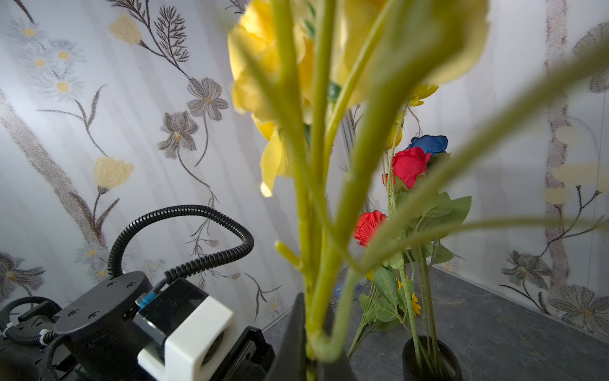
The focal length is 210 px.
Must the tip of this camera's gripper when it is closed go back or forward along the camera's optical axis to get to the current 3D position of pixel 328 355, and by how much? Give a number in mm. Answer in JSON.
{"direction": "back", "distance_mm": 32}

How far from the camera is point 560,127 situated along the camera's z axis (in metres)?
0.41

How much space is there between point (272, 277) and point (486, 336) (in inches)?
23.87

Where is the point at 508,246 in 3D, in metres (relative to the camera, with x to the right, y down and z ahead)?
(0.500, 0.145, 0.539)

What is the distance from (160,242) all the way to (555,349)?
0.96 m

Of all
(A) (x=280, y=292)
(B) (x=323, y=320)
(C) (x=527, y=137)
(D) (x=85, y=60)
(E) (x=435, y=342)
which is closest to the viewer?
(B) (x=323, y=320)

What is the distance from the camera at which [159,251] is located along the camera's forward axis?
59.0 cm

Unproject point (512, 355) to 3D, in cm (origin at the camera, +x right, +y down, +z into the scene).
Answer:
(44.1, 34.5, 46.5)

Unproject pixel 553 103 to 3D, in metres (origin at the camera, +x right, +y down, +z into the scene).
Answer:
(0.460, -0.142, 0.402)

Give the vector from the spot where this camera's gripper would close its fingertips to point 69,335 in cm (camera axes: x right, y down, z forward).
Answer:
(-17.6, 5.2, 6.3)

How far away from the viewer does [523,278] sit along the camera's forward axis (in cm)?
53.3

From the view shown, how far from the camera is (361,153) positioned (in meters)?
0.07

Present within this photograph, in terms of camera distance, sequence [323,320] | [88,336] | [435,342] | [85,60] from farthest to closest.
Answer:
1. [85,60]
2. [435,342]
3. [88,336]
4. [323,320]

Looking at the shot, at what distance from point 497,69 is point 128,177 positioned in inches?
34.65

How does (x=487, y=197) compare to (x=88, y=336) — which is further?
(x=487, y=197)

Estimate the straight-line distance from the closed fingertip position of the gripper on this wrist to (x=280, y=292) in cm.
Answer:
76.1

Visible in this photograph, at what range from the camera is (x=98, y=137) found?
1.662 ft

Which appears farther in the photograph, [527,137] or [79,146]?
[79,146]

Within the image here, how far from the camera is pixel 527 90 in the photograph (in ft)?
1.36

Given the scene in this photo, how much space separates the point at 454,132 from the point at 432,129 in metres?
0.05

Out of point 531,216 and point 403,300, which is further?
point 531,216

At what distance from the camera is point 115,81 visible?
1.684 feet

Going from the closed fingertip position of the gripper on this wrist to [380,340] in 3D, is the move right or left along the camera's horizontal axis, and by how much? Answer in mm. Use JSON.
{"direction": "right", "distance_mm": 190}

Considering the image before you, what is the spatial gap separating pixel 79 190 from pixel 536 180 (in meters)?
1.02

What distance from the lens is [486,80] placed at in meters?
0.47

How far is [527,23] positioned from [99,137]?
36.31 inches

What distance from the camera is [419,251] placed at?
31.6cm
